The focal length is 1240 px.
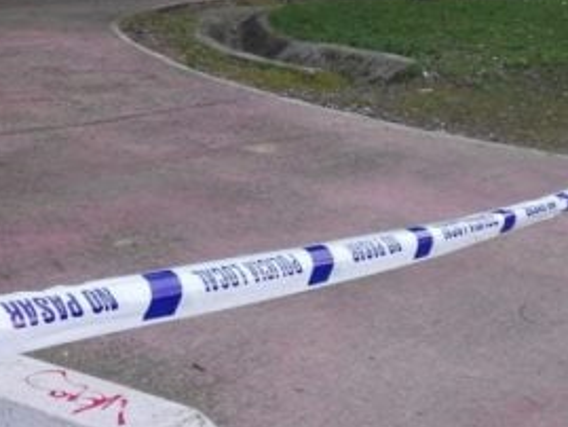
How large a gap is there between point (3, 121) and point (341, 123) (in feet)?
8.40

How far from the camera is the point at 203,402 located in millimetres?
4389

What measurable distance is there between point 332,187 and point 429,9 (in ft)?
29.0

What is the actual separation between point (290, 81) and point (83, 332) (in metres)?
8.85

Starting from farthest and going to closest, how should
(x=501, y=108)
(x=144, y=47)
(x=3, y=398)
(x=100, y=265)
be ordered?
1. (x=144, y=47)
2. (x=501, y=108)
3. (x=100, y=265)
4. (x=3, y=398)

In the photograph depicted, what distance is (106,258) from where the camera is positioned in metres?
6.00

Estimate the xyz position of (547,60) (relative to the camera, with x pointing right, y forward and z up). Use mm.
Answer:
(2559, 12134, 1483)

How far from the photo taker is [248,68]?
12157mm

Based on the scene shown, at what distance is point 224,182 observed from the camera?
7.60 m

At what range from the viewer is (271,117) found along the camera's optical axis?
31.9ft

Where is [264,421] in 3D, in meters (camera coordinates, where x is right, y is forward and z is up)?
(-0.07, 4.24, -0.71)

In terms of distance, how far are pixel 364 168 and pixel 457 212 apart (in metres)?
1.19

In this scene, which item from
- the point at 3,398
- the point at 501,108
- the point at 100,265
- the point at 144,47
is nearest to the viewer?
the point at 3,398

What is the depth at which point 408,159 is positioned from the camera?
8.44 m

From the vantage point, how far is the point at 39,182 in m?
7.42

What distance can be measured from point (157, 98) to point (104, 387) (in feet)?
25.5

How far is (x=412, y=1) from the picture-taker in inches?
677

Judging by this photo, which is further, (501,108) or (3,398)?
(501,108)

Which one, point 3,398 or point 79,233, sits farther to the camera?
point 79,233

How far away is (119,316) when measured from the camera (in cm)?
277

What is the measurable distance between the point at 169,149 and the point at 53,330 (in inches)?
232

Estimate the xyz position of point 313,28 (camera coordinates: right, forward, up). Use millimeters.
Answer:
(330, 14033, 2077)

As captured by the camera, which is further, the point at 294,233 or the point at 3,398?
the point at 294,233
